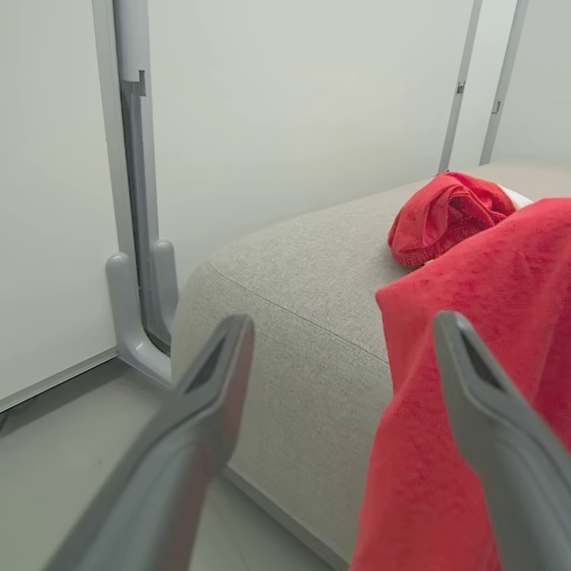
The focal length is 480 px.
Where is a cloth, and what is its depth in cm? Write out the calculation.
Position in the image: (460, 205)
Edges: (388, 244), (494, 184)
Size in pixels = sqrt((494 - 388)**2 + (244 - 184)**2) = 122 px
Real size ~ 12.0 cm
Distance from the camera = focal length * real size / size in pixels = 480 * 12.0 / 122 = 47.2 cm
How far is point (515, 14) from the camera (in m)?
1.251
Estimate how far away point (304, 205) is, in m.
1.059
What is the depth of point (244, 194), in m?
0.904
